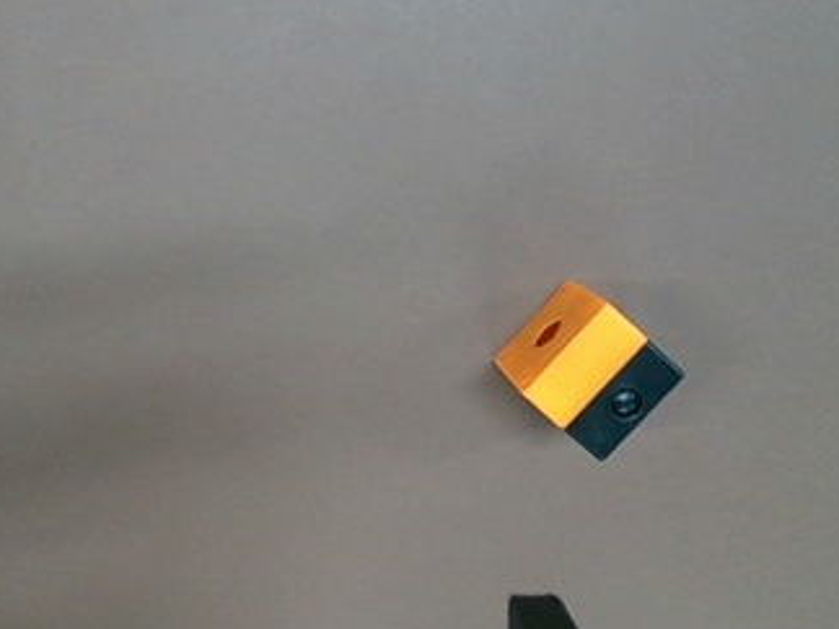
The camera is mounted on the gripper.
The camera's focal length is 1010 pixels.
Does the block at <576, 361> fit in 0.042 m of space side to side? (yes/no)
No.

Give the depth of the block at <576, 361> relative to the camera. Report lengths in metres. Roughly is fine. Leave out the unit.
0.56

